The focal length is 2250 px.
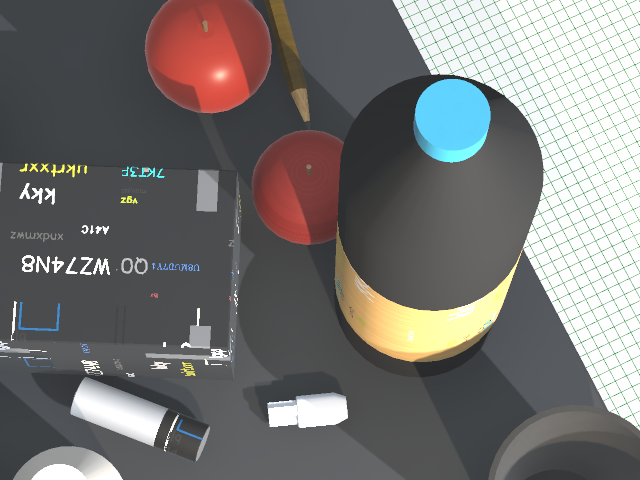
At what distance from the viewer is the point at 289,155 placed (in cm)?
115.9

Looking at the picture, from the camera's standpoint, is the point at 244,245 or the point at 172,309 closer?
the point at 172,309

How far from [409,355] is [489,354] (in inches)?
2.80

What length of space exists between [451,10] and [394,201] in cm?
123.1

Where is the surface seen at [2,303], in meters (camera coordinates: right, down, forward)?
(-0.157, 0.031, 1.111)

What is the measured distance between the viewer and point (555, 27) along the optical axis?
2146 millimetres

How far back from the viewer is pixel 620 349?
206.6 centimetres

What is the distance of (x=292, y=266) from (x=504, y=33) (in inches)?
38.86

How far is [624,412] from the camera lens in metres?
2.05

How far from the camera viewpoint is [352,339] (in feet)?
3.85

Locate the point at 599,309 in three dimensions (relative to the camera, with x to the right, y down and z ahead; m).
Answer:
(0.258, 0.064, 2.076)

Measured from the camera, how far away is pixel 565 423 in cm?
109.5

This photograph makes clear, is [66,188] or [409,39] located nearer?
[66,188]

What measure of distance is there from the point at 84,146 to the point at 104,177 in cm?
9.2

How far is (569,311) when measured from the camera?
6.808 feet

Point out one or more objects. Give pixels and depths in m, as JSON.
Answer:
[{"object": "battery", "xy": [140, 419], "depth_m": 1.156}]

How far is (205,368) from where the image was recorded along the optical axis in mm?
1154

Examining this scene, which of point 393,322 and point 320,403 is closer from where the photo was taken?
point 393,322
